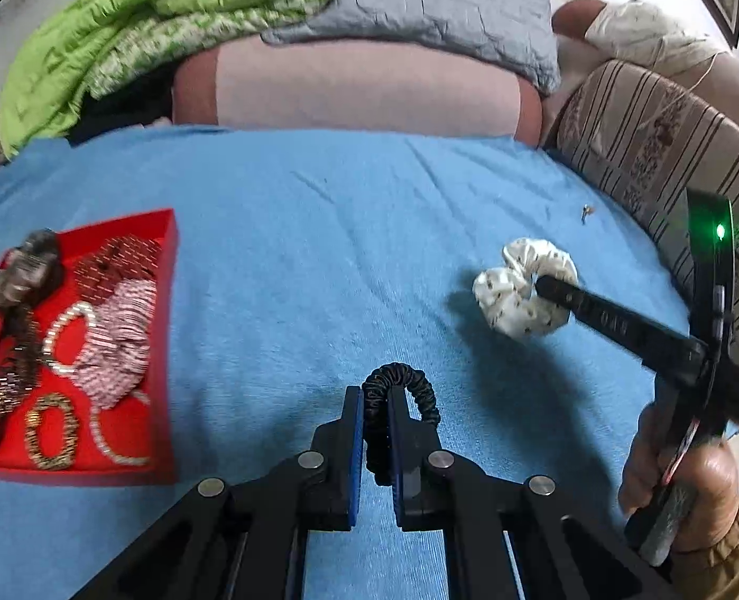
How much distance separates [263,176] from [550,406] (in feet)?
1.304

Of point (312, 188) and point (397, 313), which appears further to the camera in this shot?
point (312, 188)

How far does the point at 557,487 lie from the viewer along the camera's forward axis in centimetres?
5.9

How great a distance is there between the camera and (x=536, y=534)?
0.158ft

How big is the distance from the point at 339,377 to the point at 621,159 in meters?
0.693

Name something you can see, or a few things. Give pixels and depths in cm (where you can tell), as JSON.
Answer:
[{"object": "blue cloth", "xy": [299, 234], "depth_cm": 30.9}, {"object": "small earring", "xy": [585, 214], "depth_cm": 46.6}, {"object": "red tray", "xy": [162, 222], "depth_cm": 26.0}, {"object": "thin black scrunchie", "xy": [413, 386]}, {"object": "white scrunchie", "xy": [521, 297], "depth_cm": 22.9}]

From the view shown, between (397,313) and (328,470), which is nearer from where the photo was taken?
(328,470)

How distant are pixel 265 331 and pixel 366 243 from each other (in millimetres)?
137

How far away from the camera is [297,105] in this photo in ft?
1.637

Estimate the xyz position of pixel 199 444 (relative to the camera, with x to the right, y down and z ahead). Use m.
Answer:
(-0.105, 0.088, 0.165)

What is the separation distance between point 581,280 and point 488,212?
0.486ft

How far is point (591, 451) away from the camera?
196mm

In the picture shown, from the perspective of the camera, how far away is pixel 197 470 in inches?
6.08

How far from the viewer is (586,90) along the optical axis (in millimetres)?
508

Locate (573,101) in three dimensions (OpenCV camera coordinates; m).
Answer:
(0.478, -0.480, 0.551)

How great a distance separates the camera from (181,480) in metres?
0.147

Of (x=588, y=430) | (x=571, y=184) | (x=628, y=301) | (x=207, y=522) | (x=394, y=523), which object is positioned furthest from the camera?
(x=571, y=184)

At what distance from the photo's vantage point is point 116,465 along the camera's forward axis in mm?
134
